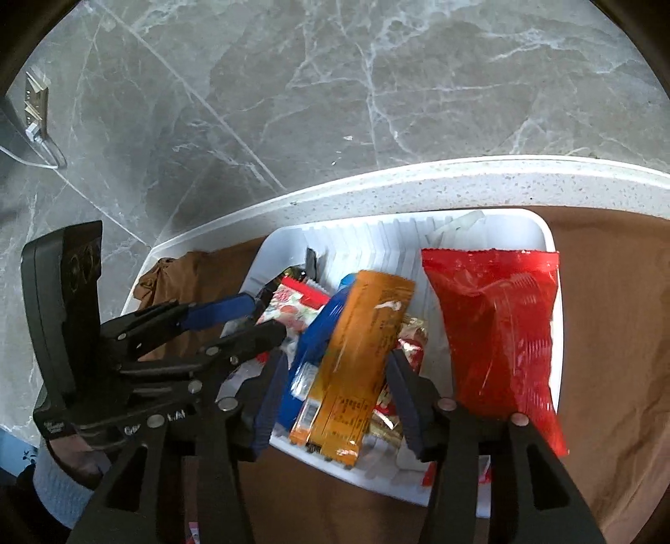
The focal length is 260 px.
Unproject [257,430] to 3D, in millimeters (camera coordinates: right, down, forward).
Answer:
(-25, 45, 69)

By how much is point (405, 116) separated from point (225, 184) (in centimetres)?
19.7

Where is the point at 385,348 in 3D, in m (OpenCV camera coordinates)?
(0.029, 0.035, 0.146)

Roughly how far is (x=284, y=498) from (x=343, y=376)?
13.0 centimetres

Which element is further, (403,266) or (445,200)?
(403,266)

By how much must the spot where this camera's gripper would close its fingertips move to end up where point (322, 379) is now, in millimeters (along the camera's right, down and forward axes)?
(-10, 19, 20)

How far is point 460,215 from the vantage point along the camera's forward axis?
17.2cm

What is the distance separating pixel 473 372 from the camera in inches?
3.50

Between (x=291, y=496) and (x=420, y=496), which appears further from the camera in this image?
(x=291, y=496)

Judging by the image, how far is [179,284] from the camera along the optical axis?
14.82 inches

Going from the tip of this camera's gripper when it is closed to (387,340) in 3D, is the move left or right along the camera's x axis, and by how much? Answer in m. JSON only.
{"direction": "right", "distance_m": 0.029}

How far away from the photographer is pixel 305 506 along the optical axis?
14.4cm

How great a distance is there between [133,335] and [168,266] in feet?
1.262

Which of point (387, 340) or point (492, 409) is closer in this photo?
point (492, 409)

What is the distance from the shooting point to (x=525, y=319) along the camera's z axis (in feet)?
0.259

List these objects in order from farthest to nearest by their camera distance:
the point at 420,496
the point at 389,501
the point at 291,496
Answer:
the point at 291,496 > the point at 389,501 > the point at 420,496

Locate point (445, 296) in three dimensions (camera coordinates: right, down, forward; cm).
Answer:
(4.8, 0.3, 10.6)

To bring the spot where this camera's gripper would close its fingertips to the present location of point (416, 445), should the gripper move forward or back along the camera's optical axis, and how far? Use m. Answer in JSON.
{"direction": "back", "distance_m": 0.061}

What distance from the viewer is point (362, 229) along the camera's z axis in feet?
0.720

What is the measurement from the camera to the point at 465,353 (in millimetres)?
97

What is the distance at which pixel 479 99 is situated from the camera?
0.108 m

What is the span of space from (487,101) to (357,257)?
172 mm

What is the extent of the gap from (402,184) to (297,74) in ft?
0.374

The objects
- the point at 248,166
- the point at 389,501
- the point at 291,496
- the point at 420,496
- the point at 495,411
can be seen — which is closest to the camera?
the point at 495,411

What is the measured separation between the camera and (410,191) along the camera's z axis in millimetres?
184

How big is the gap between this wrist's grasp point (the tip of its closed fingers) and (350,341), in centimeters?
2.5

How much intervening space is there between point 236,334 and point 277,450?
0.396 ft
